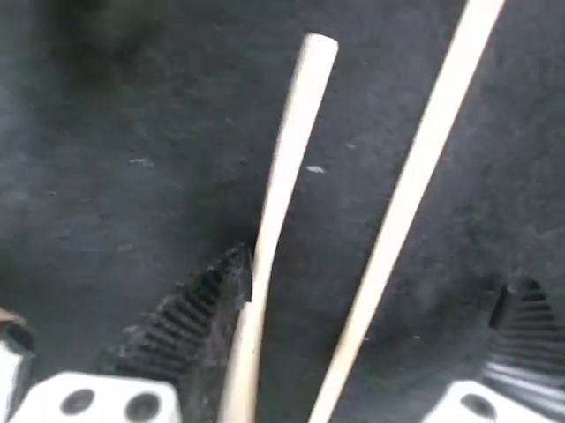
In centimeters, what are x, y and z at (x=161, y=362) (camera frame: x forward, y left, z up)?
(8.6, 2.5, -3.4)

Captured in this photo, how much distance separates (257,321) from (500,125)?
0.093 meters

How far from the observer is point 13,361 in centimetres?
14.8

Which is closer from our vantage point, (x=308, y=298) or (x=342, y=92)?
(x=342, y=92)

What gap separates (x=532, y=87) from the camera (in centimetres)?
10.0

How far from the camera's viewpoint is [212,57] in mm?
98

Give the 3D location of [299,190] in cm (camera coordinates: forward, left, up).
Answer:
(11.4, -0.6, 0.4)

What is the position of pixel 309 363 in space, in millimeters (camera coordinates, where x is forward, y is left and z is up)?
(145, -12, -57)

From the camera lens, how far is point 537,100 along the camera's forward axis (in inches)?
4.00

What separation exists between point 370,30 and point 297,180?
0.042m

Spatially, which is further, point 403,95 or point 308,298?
point 308,298

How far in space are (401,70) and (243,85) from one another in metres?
0.039

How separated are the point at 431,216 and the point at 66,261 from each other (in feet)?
0.371

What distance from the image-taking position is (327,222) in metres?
0.119

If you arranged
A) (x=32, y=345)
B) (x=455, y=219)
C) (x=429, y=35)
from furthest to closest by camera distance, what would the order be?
(x=32, y=345), (x=455, y=219), (x=429, y=35)

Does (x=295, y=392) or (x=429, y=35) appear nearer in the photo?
(x=429, y=35)

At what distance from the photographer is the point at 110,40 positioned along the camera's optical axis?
0.319 feet

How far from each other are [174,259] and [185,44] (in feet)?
0.210

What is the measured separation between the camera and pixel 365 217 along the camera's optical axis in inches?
4.63

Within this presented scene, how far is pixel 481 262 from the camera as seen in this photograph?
12.4 cm

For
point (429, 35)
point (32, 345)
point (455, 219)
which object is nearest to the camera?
point (429, 35)

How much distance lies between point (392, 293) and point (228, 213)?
5.9 centimetres

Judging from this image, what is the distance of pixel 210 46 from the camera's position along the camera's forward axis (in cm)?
9.7
